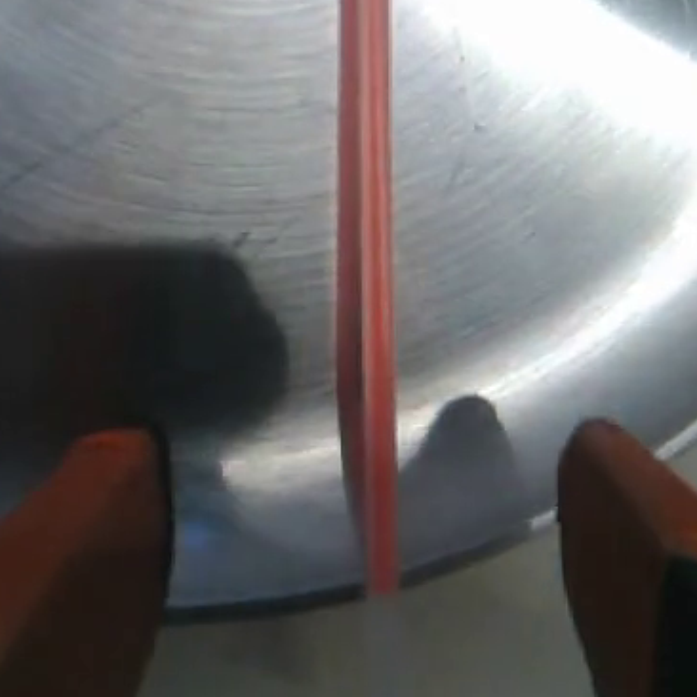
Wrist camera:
Looking at the picture, are the fingertips to the right or to the left of the shiny plate at (44,90)?
Right.
Which horizontal direction in the frame leads the stick at (362,202) to the shiny plate at (44,90)?
Left.
In which vertical direction, as seen in the image, should the gripper move to get farther from the stick at (362,202)?
Down.
Should the shiny plate at (44,90) go down or up in the frame in order to reach the stick at (362,202)?
Down.
